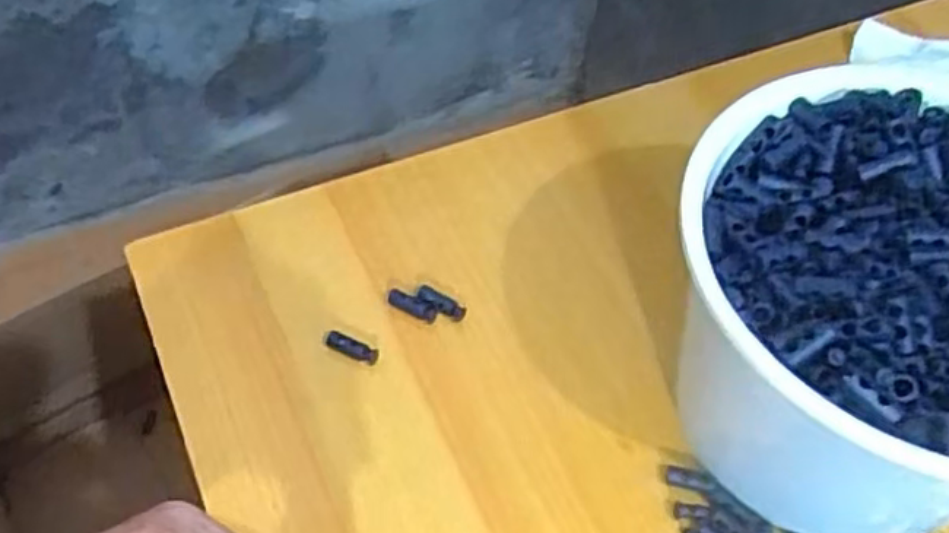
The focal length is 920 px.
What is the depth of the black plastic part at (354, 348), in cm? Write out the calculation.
Opposite edges: (324, 337), (377, 360)
Actual span ≈ 2.5 cm
Span in the image = √((377 − 324)² + (360 − 337)²) = 58 px
Distance from the camera = focal length × actual span / span in the image = 920 × 2.5 / 58 = 39.7 cm
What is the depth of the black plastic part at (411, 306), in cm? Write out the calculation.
Opposite edges: (387, 293), (436, 317)
Actual span ≈ 2.5 cm
Span in the image = √((436 − 387)² + (317 − 293)²) = 55 px
Distance from the camera = focal length × actual span / span in the image = 920 × 2.5 / 55 = 41.8 cm
